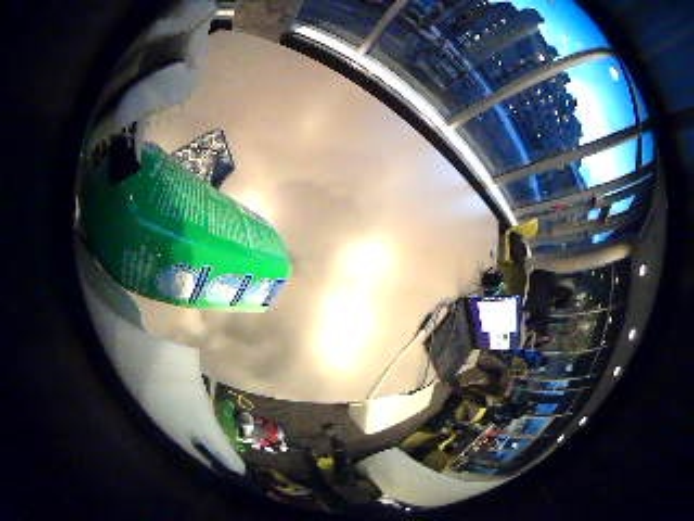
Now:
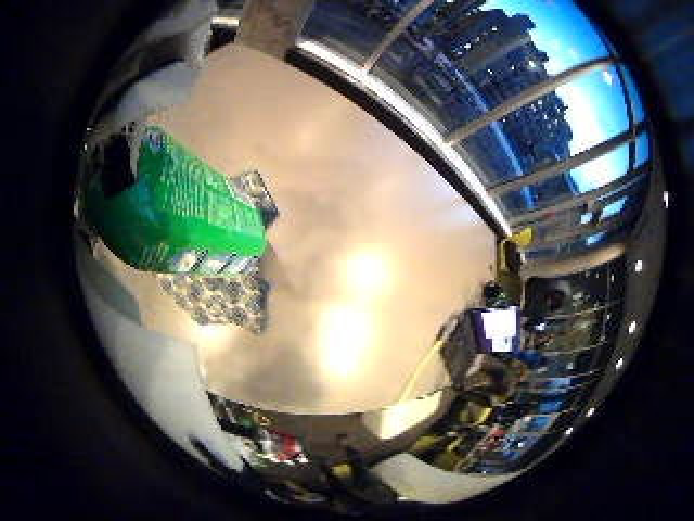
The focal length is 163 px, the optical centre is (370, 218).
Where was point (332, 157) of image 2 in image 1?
[303, 116]
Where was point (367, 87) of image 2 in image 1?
[367, 70]
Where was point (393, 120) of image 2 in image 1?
[394, 100]
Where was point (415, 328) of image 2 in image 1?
[392, 311]
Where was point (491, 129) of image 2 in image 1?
[496, 113]
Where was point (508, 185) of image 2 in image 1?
[514, 174]
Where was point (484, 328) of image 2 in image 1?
[480, 319]
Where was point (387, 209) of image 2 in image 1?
[362, 171]
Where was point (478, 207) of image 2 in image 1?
[483, 194]
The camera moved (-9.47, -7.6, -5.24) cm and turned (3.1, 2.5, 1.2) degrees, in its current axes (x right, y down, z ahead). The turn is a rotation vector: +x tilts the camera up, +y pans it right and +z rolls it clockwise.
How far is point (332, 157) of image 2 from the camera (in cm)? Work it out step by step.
Match in image 1: (303, 116)
Lens distortion: too large to triangulate
Estimated depth ≈ 42.7 cm
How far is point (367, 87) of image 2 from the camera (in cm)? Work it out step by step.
Match in image 1: (367, 70)
Lens distortion: too large to triangulate
Estimated depth ≈ 118.1 cm
